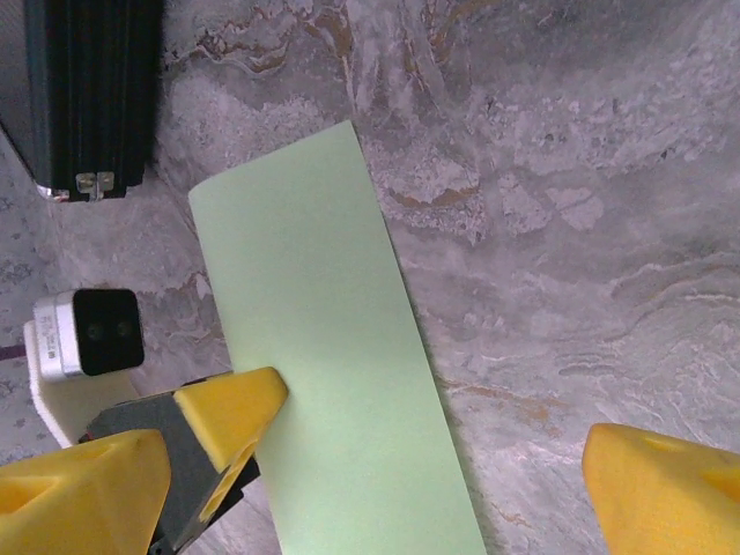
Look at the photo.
The side offset from the fingertips to the paper at 325,348 works out to 2.2 centimeters to the left.
Depth-wise, along the approach, the paper at 325,348 lies in front of the fingers by 10.5 centimeters.
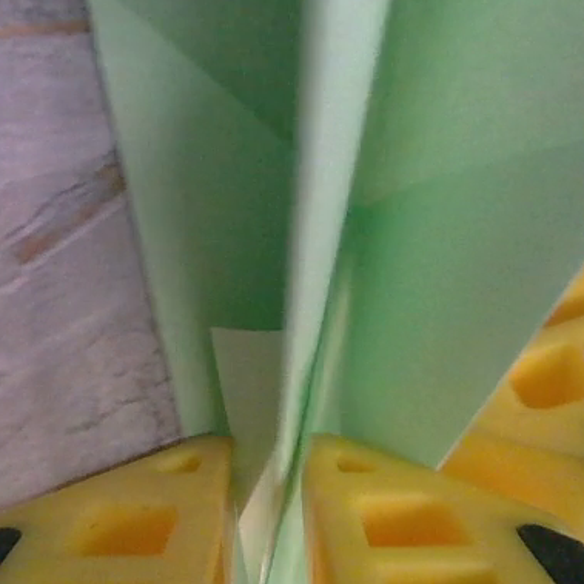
The side offset from the fingertips to the paper plane at 481,100 works out to 2.3 centimeters to the right.
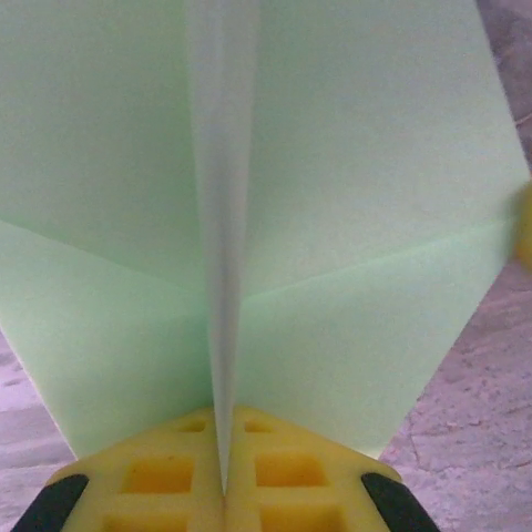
The side offset from the fingertips to the green paper at 78,166 works out to 2.8 centimeters to the left.
